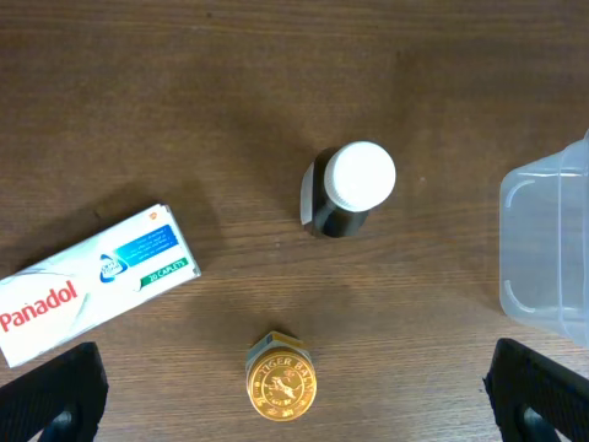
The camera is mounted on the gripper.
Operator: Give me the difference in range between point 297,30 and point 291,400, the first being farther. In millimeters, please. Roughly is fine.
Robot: 74 millimetres.
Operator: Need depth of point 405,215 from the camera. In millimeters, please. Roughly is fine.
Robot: 293 millimetres.
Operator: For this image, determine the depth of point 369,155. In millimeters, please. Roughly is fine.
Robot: 177 millimetres.
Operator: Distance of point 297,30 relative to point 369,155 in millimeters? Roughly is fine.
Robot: 168 millimetres.
